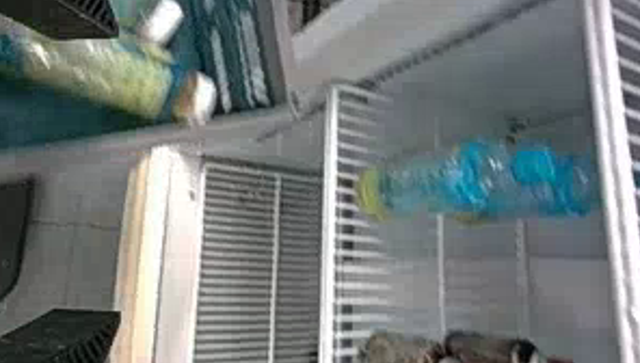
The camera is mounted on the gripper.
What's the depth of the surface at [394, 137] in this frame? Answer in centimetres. 59.9 cm
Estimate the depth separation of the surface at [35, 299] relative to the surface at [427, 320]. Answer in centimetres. 37.5 cm
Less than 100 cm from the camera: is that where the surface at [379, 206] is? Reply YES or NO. YES
